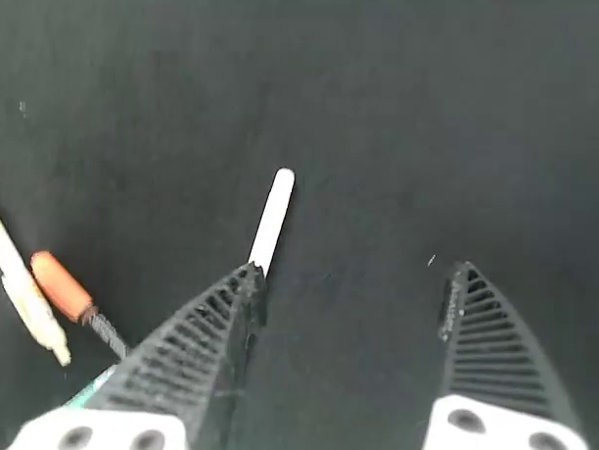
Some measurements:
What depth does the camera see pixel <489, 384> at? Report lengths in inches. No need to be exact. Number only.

4

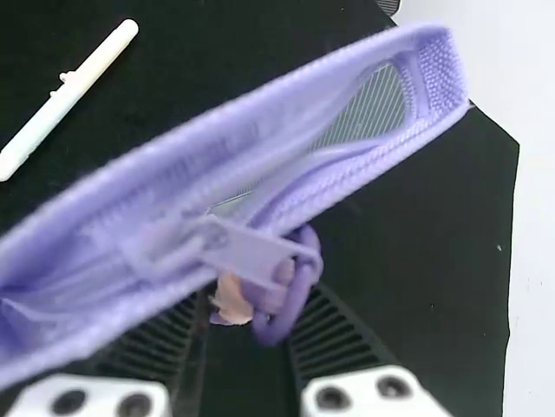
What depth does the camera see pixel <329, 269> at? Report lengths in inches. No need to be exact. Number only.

14

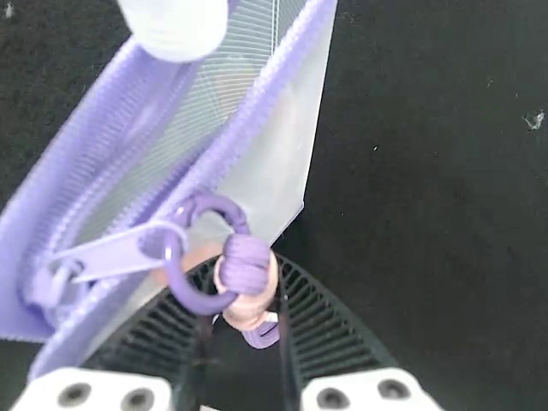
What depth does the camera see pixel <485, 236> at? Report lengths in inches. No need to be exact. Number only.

13

